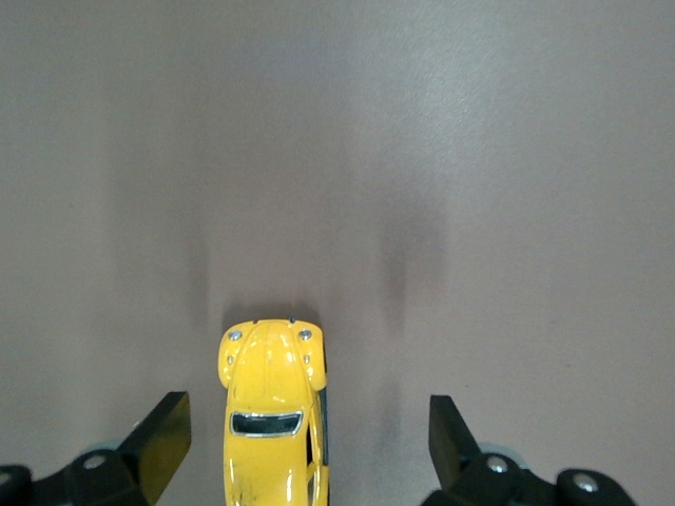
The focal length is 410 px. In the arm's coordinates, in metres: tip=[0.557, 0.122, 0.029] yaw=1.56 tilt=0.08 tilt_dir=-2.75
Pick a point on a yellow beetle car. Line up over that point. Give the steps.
Yellow beetle car: at (271, 415)
Going straight down, the gripper lands at: (314, 398)
Error right in the image ≈ -0.016 m
Error up in the image ≈ -0.004 m
Image right, in the arm's axes = (cos(yaw), sin(yaw)) = (cos(1.56), sin(1.56)) = (0.011, 1.000)
Image up, in the arm's axes = (-sin(yaw), cos(yaw)) = (-1.000, 0.011)
Move = error right · image right + error up · image up = -0.016 · (0.011, 1.000) + (-0.004) · (-1.000, 0.011) = (0.004, -0.016) m
New position = tip + move = (0.557, 0.122) + (0.004, -0.016) = (0.561, 0.106) m
Distance to move = √(0.004² + (-0.016)²) = 0.016 m
Lined up already (within 0.02 m)? 0.016 < 0.02, so yes
